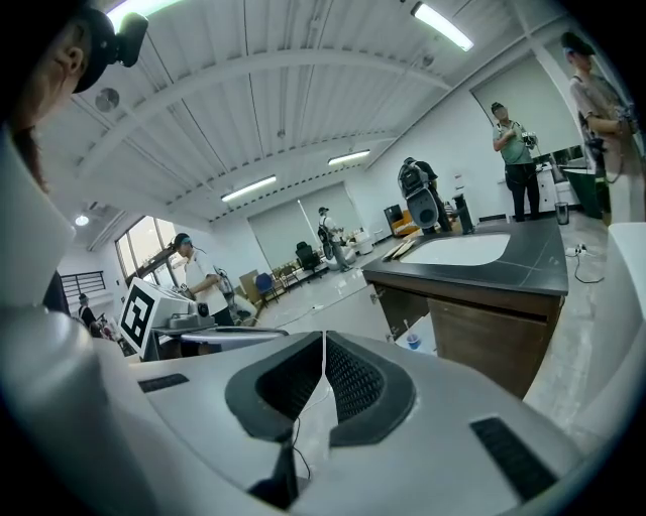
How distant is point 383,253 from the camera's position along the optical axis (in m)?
3.766

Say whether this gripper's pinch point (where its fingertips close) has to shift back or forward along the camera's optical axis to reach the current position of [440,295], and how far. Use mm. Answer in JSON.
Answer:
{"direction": "forward", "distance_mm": 297}

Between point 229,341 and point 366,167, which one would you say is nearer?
point 229,341

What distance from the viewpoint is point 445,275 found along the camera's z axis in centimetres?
36.9

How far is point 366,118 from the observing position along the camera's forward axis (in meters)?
2.418

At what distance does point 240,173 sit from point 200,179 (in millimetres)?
747

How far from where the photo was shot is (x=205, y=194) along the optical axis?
2.331m

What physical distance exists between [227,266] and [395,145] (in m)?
6.038

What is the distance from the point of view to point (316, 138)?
259.7cm

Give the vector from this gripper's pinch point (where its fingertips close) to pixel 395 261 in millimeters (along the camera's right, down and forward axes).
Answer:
(342, -34, 572)

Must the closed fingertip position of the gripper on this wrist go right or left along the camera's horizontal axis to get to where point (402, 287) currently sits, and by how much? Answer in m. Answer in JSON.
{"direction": "right", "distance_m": 0.318}

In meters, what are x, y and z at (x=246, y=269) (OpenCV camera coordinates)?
(-2.316, 0.366, 4.317)

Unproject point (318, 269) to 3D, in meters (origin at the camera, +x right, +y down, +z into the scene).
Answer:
(-0.156, 0.362, 4.528)

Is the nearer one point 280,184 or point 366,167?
point 280,184

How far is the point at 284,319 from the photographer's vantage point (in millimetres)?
2502

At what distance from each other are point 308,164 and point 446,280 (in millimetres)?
4082

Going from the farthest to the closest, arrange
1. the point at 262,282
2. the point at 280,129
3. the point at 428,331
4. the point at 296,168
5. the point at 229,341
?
the point at 262,282
the point at 296,168
the point at 280,129
the point at 428,331
the point at 229,341

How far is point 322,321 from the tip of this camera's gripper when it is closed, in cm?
69.9

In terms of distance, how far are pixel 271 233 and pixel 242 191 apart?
1.861m

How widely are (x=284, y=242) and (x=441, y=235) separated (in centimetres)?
433.8

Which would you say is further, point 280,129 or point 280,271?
point 280,271

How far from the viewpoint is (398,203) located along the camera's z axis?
4.495m

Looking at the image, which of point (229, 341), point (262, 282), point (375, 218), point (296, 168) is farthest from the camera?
point (375, 218)

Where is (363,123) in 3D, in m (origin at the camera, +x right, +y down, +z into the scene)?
(0.851, -2.846, 2.569)

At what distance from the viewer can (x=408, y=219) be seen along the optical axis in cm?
415.9

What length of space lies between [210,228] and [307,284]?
338.9 centimetres

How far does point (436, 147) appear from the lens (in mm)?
2584
